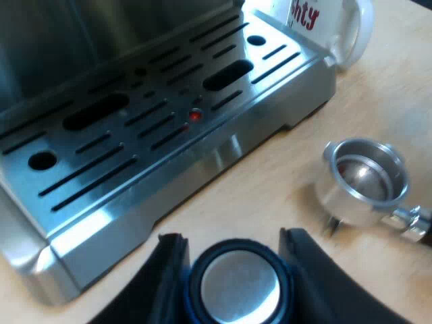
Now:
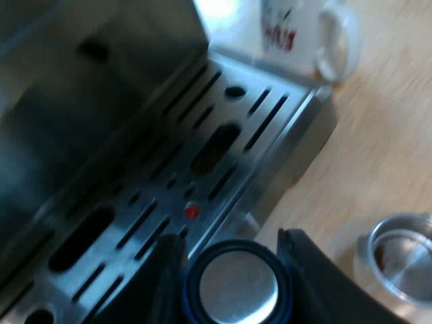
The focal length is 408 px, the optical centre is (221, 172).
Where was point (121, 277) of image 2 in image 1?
[122, 146]
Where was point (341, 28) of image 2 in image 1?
[358, 18]
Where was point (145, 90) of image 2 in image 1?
[180, 16]
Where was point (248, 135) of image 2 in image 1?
[257, 73]
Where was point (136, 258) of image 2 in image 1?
[139, 136]
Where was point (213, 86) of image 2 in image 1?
[239, 31]
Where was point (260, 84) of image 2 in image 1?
[278, 41]
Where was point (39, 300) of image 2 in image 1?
[47, 145]
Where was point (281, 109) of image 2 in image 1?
[291, 62]
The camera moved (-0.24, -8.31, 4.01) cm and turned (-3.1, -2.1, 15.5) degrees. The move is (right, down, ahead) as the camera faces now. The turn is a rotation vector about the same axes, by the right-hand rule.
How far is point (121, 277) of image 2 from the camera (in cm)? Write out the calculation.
Same point in image 1: (122, 146)
Lens distortion: small
Without the rotation = (122, 146) rotated by (3.1, 2.1, -15.5) degrees = (131, 150)
Shift in y = 150 - 277 = -127 px
Pixels from centre = 150 - 172 = -22 px
Depth = (focal length · move down - pixels from centre · move ahead) / shift = (408 · (-8.31) - (-22) · 4.01) / (-127) = (-3390.48 - (-88.22)) / (-127) = -3302.26 / (-127) = 26.0 cm
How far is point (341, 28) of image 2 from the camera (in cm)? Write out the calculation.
Same point in image 1: (358, 18)
Lens distortion: small
Without the rotation = (358, 18) rotated by (3.1, 2.1, -15.5) degrees = (327, -44)
Shift in y = -44 - 28 = -72 px
Pixels from centre = -44 - 172 = -216 px
Depth = (focal length · move down - pixels from centre · move ahead) / shift = (408 · (-8.31) - (-216) · 4.01) / (-72) = (-3390.48 - (-866.16)) / (-72) = -2524.32 / (-72) = 35.1 cm
